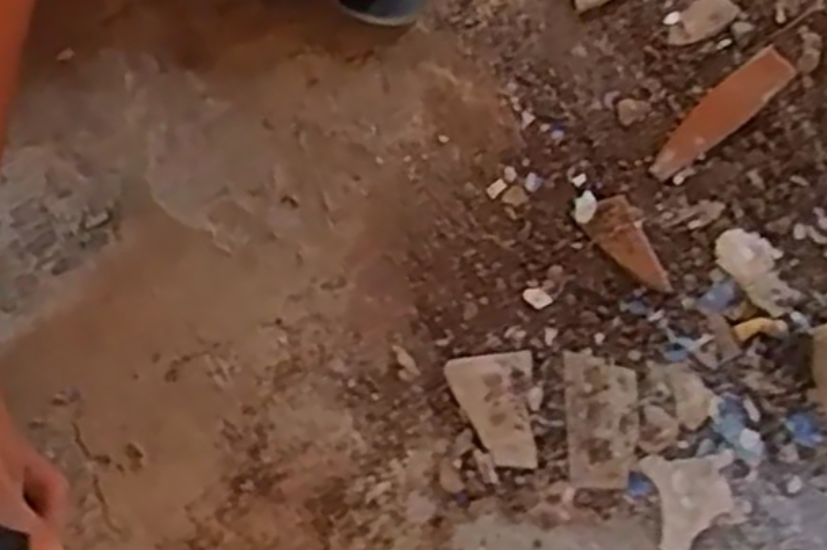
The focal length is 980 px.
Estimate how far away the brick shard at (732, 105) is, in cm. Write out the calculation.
Opposite edges: (649, 171), (788, 60)
Real size ≈ 9.8 cm
Apparent size = √((788 - 649)² + (171 - 60)²) = 178 px
Depth = focal length · real size / apparent size = 980 · 9.8 / 178 = 54.0 cm
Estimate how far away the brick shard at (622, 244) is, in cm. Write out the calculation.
Opposite edges: (590, 218), (671, 288)
Real size ≈ 5.7 cm
Apparent size = √((671 - 590)² + (288 - 218)²) = 107 px
Depth = focal length · real size / apparent size = 980 · 5.7 / 107 = 52.2 cm
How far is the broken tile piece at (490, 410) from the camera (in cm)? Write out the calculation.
Opposite edges: (500, 353), (500, 467)
Real size ≈ 5.8 cm
Apparent size = 467 - 353 = 114 px
Depth = focal length · real size / apparent size = 980 · 5.8 / 114 = 49.9 cm
